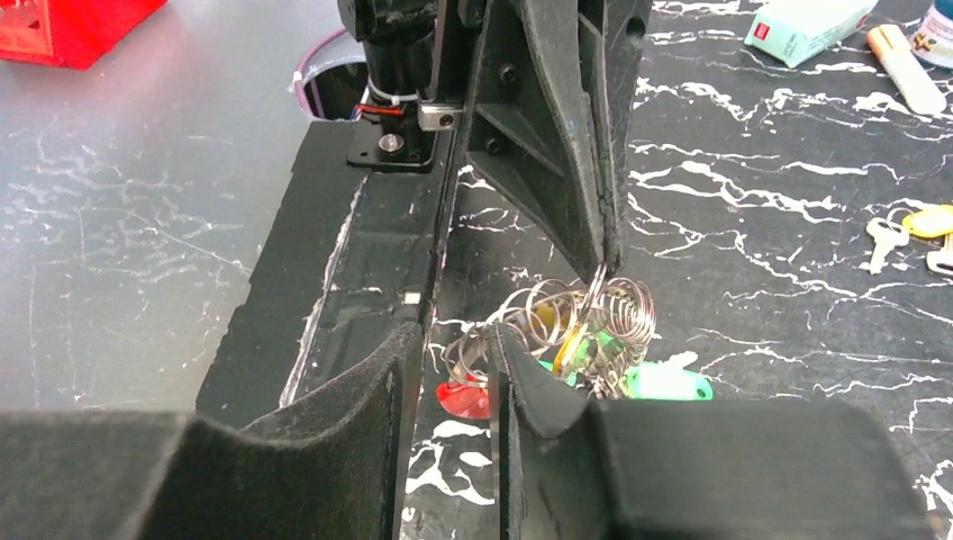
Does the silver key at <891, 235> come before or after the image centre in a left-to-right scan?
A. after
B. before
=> A. after
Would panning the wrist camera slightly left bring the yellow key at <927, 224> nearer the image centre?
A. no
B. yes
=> A. no
